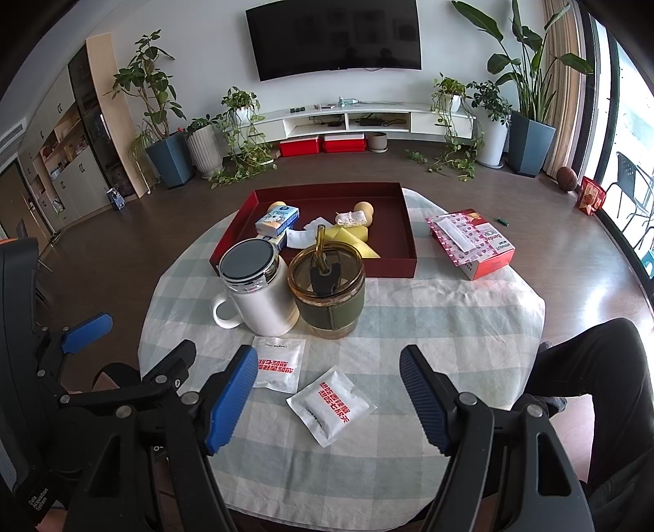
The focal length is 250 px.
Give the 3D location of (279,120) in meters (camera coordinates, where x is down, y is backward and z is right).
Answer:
(-1.268, -1.621, -0.375)

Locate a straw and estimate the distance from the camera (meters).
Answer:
(320, 247), 0.257 meters

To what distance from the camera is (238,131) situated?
5.339 ft

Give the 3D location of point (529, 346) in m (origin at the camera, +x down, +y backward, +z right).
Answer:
(0.094, -0.282, 0.307)

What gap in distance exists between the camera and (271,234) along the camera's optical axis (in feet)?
1.478

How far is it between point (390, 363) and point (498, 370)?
158 mm

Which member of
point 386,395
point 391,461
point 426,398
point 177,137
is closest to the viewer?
point 426,398

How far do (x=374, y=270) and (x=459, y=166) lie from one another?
1737 millimetres

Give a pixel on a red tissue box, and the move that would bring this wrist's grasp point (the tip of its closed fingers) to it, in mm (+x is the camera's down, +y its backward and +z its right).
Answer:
(473,242), offset (-106, -234, 240)

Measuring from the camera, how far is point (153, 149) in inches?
65.67

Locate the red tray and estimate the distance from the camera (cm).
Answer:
(408, 228), 43.0 cm

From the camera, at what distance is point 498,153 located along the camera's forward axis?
4.957 feet

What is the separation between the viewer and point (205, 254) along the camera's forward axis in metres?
0.498

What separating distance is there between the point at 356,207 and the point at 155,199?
2.448m

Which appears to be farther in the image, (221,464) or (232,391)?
(221,464)

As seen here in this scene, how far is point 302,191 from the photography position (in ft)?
1.861

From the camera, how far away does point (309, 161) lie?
186.8 cm

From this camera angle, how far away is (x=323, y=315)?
0.275 meters

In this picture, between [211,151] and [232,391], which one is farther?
[211,151]

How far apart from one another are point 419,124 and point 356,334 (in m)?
1.825

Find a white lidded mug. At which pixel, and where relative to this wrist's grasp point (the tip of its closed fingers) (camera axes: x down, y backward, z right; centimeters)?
(257, 286), offset (-3.4, -14.7, -8.1)
